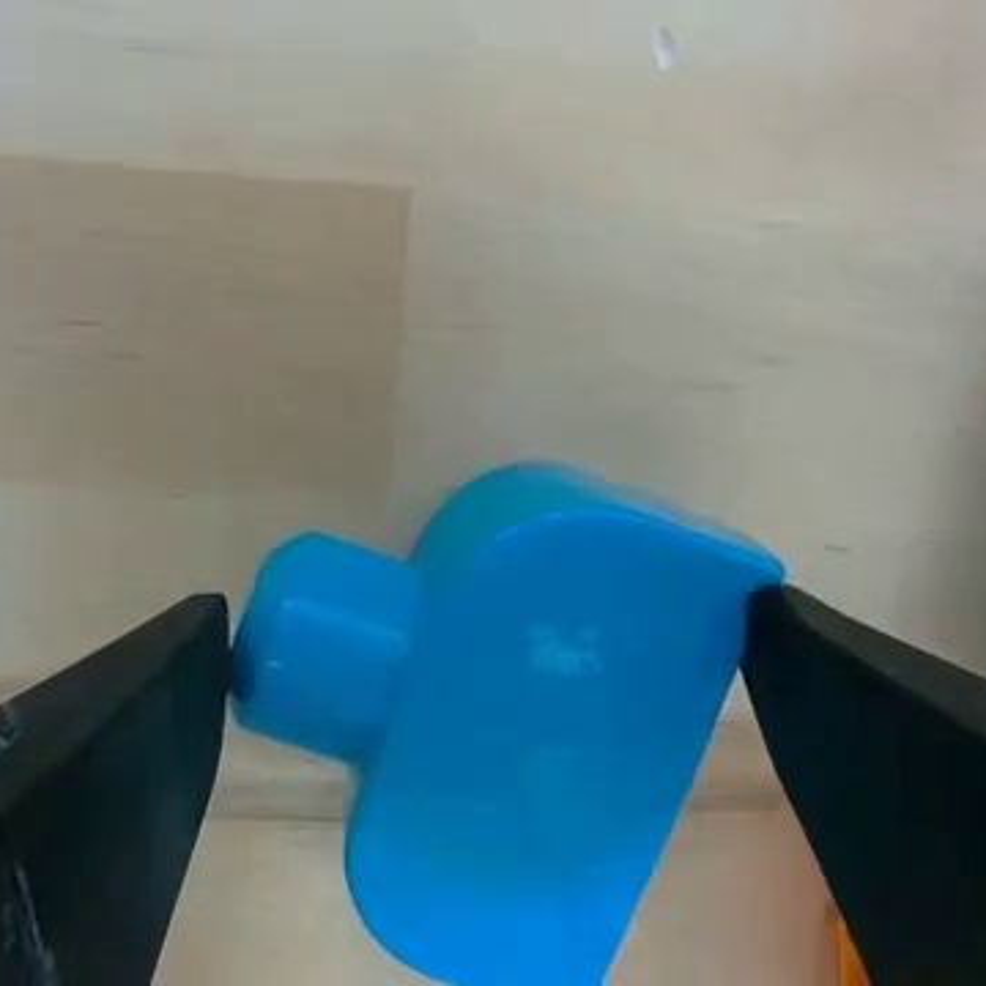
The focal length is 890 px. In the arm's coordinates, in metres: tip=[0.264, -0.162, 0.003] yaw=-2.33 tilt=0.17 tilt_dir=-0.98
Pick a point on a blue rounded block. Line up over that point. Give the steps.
Blue rounded block: pixel (519, 710)
Where the gripper would land: (513, 638)
Gap right in the picture ≈ 0.001 m
Gap up in the picture ≈ -0.008 m
Picture right, in the arm's axes = (cos(yaw), sin(yaw)) = (cos(-2.33), sin(-2.33)) = (-0.688, -0.725)
Picture up, in the arm's axes = (-sin(yaw), cos(yaw)) = (0.725, -0.688)
Move = gap right × picture right + gap up × picture up = 0.001 × (-0.688, -0.725) + (-0.008) × (0.725, -0.688) = (-0.006, 0.005) m
Target = tip + move = (0.264, -0.162) + (-0.006, 0.005) = (0.258, -0.157) m
Distance to move = √((-0.006)² + 0.005²) = 0.008 m
Lined up to begin with (within 0.02 m)? 0.008 < 0.02, so yes
